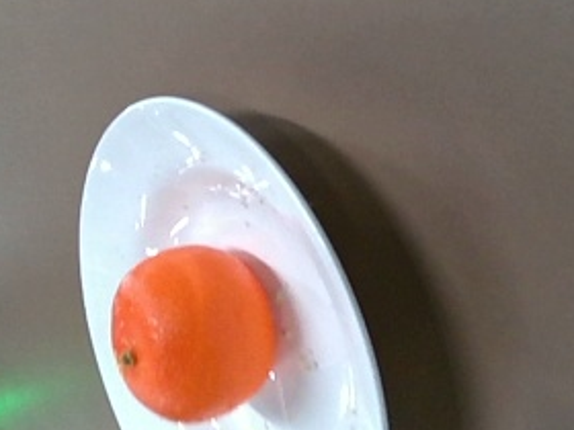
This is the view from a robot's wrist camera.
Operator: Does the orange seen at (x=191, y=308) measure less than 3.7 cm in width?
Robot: No.
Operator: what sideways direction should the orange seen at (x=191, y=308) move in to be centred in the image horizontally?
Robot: Right.
